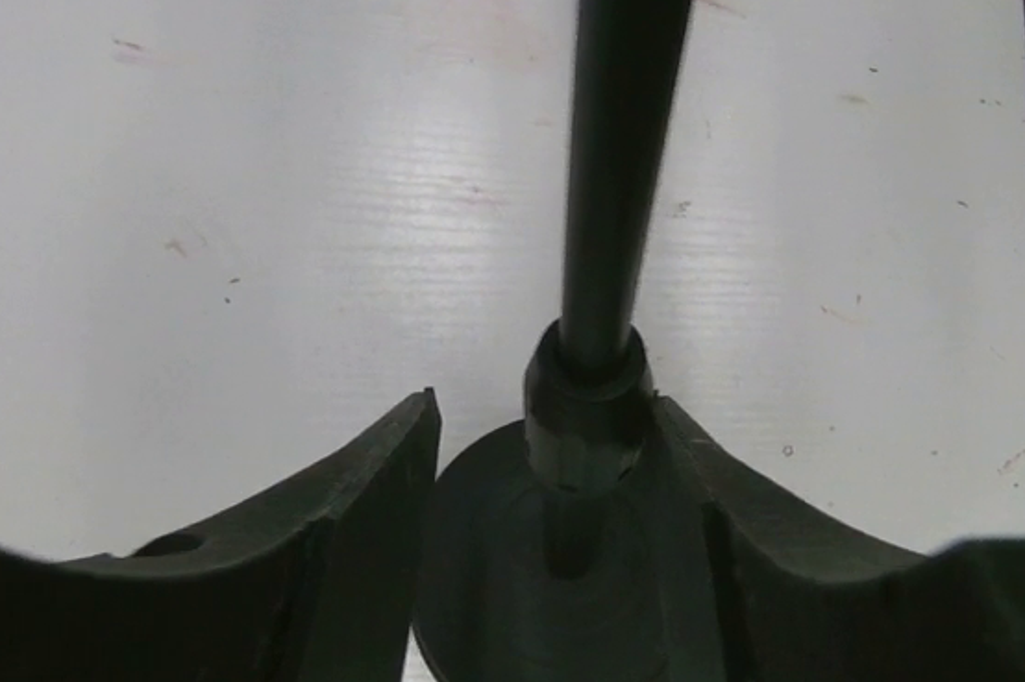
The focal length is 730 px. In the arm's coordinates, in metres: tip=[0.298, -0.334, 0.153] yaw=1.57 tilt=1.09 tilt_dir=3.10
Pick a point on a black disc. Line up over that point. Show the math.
Black disc: at (550, 658)
Spot straight below the gripper: (541, 416)
Error right in the image ≈ 0.006 m
Error up in the image ≈ -0.067 m
Image right, in the arm's axes = (cos(yaw), sin(yaw)) = (cos(1.57), sin(1.57)) = (0.001, 1.000)
Image up, in the arm's axes = (-sin(yaw), cos(yaw)) = (-1.000, 0.001)
Move = error right × image right + error up × image up = 0.006 × (0.001, 1.000) + (-0.067) × (-1.000, 0.001) = (0.067, 0.006) m
New position = tip + move = (0.298, -0.334) + (0.067, 0.006) = (0.365, -0.328) m
Distance to move = √(0.067² + 0.006²) = 0.067 m
Lined up to begin with (within 0.02 m)? 0.067 ≥ 0.02, so no
